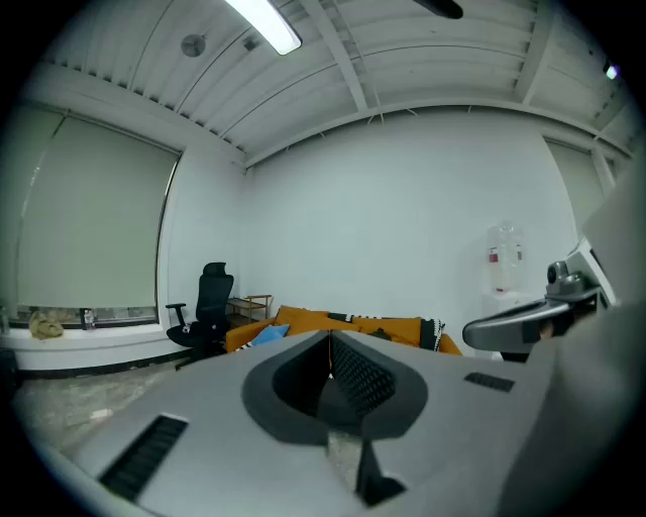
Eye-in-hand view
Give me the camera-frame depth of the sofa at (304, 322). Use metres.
1.199 m

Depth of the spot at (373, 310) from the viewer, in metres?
1.220 m

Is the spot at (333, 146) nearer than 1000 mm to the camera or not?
No

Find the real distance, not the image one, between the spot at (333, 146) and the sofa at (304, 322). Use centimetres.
186.3 cm

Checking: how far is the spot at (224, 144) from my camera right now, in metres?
1.691 m

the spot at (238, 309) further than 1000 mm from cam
Yes

